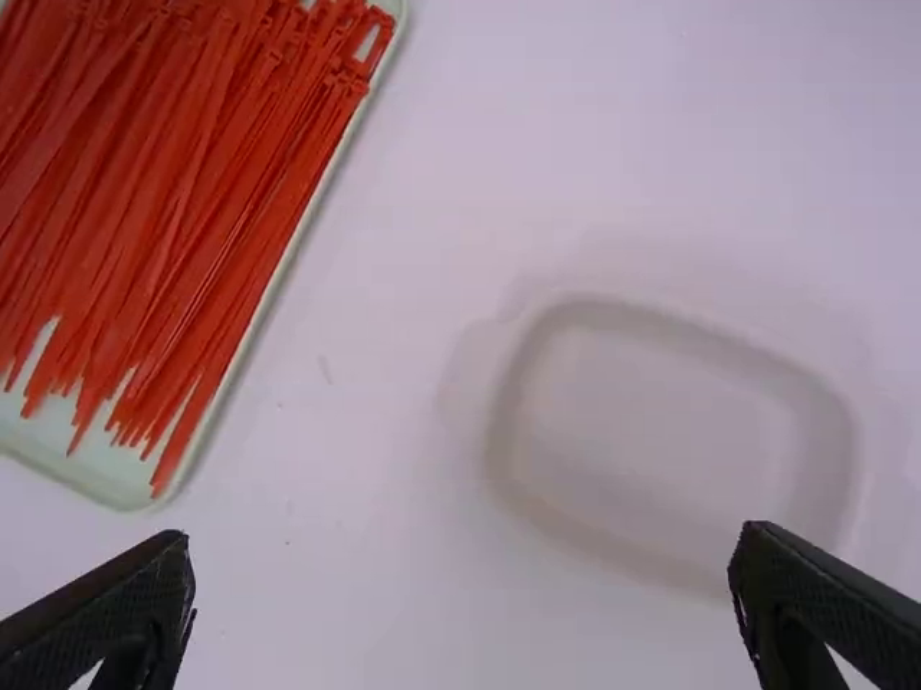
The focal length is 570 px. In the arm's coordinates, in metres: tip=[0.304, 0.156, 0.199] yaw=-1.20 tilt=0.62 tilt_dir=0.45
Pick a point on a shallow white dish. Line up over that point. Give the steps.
Shallow white dish: pixel (669, 439)
Where the gripper would land: (492, 478)
Error right in the picture ≈ 0.102 m
Error up in the picture ≈ 0.022 m
Picture right, in the arm's axes = (cos(yaw), sin(yaw)) = (cos(-1.20), sin(-1.20)) = (0.362, -0.932)
Picture up, in the arm's axes = (-sin(yaw), cos(yaw)) = (0.932, 0.362)
Move = error right × picture right + error up × picture up = 0.102 × (0.362, -0.932) + 0.022 × (0.932, 0.362) = (0.057, -0.087) m
Goal = tip + move = (0.304, 0.156) + (0.057, -0.087) = (0.361, 0.069) m
Distance to move = √(0.057² + (-0.087)²) = 0.104 m
Lined up before moving (within 0.02 m)? 0.104 ≥ 0.02, so no
